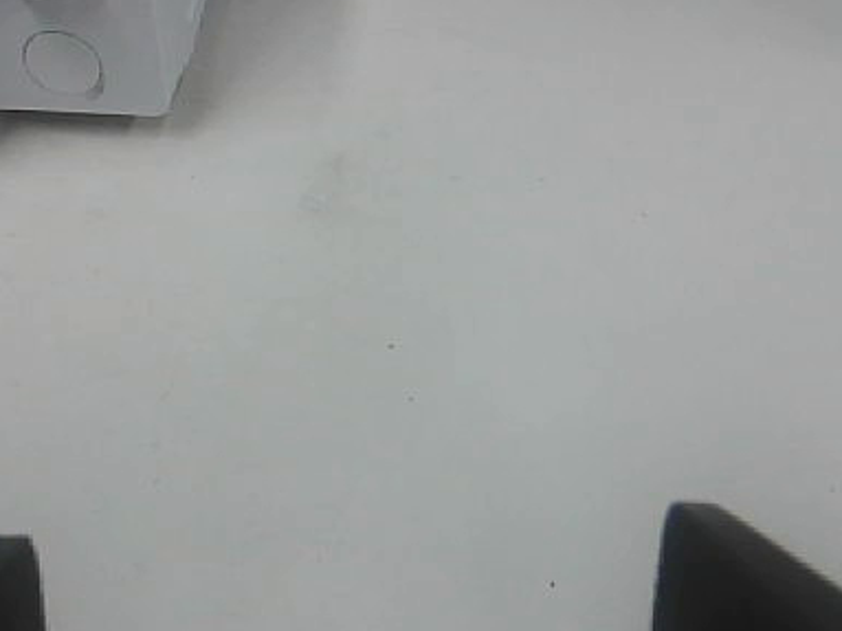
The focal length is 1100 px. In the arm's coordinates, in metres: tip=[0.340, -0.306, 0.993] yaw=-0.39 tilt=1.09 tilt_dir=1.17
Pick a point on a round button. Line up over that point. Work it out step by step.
Round button: at (60, 60)
Going straight down, the gripper lands: below the image
Error right in the image ≈ -0.109 m
Error up in the image ≈ 0.358 m
Image right, in the arm's axes = (cos(yaw), sin(yaw)) = (cos(-0.39), sin(-0.39)) = (0.925, -0.380)
Image up, in the arm's axes = (-sin(yaw), cos(yaw)) = (0.380, 0.925)
Move = error right · image right + error up · image up = -0.109 · (0.925, -0.380) + 0.358 · (0.380, 0.925) = (0.035, 0.373) m
Goal = tip + move = (0.340, -0.306) + (0.035, 0.373) = (0.375, 0.067) m
Distance to move = √(0.035² + 0.373²) = 0.375 m
Lined up already (within 0.02 m)? 0.375 ≥ 0.02, so no
